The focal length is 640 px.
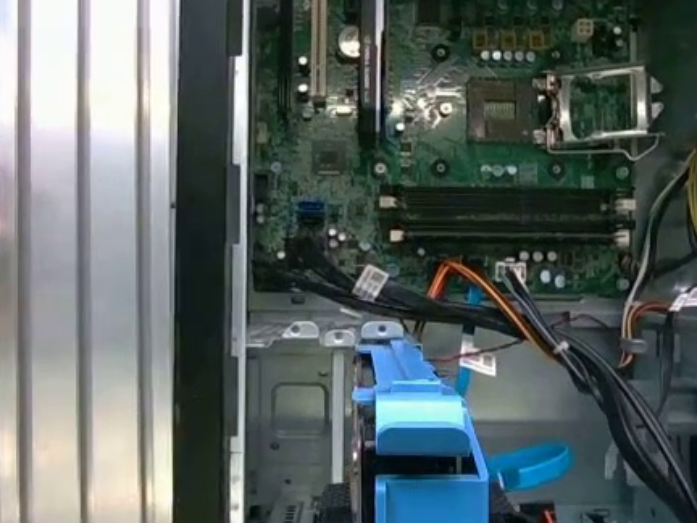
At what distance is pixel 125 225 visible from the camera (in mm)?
430

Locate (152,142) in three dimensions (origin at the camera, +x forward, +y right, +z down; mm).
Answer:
(432, -131, -79)

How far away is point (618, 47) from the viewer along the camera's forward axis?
40.5cm

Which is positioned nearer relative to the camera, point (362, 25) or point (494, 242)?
point (362, 25)

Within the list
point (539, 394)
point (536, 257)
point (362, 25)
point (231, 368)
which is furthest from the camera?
point (539, 394)

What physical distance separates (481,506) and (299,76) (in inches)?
13.41

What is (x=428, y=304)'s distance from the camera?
0.34 meters

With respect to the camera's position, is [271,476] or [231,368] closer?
[231,368]

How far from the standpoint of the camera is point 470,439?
11.6 centimetres

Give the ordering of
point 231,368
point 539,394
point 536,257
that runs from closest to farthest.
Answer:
point 231,368 → point 536,257 → point 539,394

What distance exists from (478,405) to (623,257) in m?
0.14

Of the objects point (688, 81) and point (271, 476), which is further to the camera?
point (271, 476)

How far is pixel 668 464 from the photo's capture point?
1.001 feet

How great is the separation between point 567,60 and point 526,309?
0.560 feet

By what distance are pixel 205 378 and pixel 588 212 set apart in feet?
0.88

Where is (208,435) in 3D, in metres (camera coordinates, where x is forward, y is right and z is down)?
(0.248, -0.054, 0.067)

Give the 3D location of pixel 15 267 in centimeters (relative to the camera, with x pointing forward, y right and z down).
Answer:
(42.9, -22.1, 0.4)

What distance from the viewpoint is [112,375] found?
0.43 m

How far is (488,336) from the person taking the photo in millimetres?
368

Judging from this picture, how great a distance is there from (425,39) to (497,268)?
15.6 centimetres

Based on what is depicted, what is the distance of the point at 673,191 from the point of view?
0.40 meters

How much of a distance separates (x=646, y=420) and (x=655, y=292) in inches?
4.85

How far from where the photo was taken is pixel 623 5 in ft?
1.35
